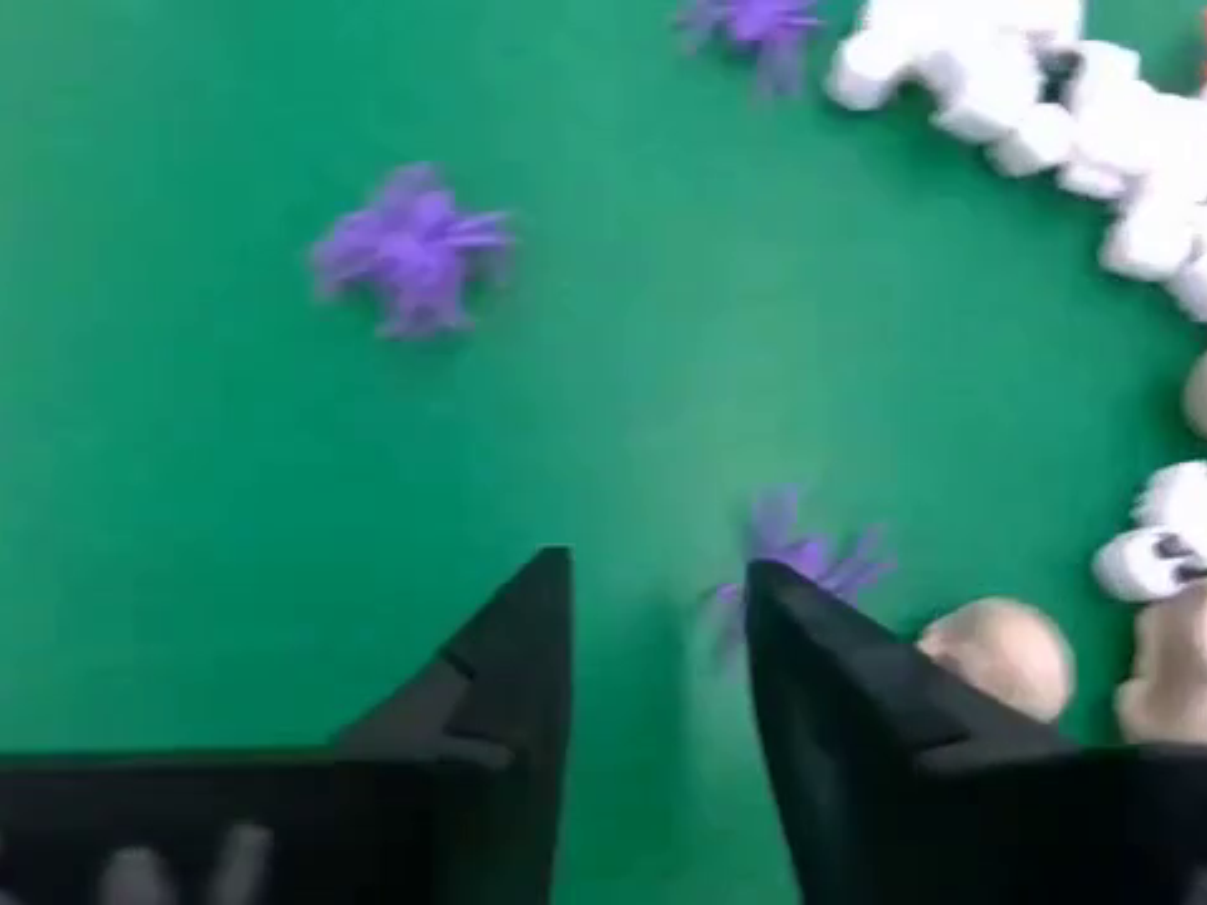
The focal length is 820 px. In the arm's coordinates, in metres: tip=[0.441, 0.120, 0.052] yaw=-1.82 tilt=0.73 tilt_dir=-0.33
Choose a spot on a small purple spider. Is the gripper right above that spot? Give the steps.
Small purple spider: pixel (780, 541)
Spot straight below the gripper: (632, 624)
Error right in the image ≈ 0.025 m
Error up in the image ≈ 0.014 m
Image right, in the arm's axes = (cos(yaw), sin(yaw)) = (cos(-1.82), sin(-1.82)) = (-0.247, -0.969)
Image up, in the arm's axes = (-sin(yaw), cos(yaw)) = (0.969, -0.247)
Move = error right × image right + error up × image up = 0.025 × (-0.247, -0.969) + 0.014 × (0.969, -0.247) = (0.007, -0.028) m
Goal = tip + move = (0.441, 0.120) + (0.007, -0.028) = (0.448, 0.092) m
Distance to move = √(0.007² + (-0.028)²) = 0.029 m
Lined up (within 0.02 m)? 0.029 ≥ 0.02, so no
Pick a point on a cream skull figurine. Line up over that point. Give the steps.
Cream skull figurine: pixel (997, 642)
Spot straight below the gripper: (632, 624)
Error right in the image ≈ 0.054 m
Error up in the image ≈ -0.004 m
Image right, in the arm's axes = (cos(yaw), sin(yaw)) = (cos(-1.82), sin(-1.82)) = (-0.247, -0.969)
Image up, in the arm's axes = (-sin(yaw), cos(yaw)) = (0.969, -0.247)
Move = error right × image right + error up × image up = 0.054 × (-0.247, -0.969) + (-0.004) × (0.969, -0.247) = (-0.017, -0.051) m
Goal = tip + move = (0.441, 0.120) + (-0.017, -0.051) = (0.424, 0.069) m
Distance to move = √((-0.017)² + (-0.051)²) = 0.054 m
Already lined up (within 0.02 m)? 0.054 ≥ 0.02, so no
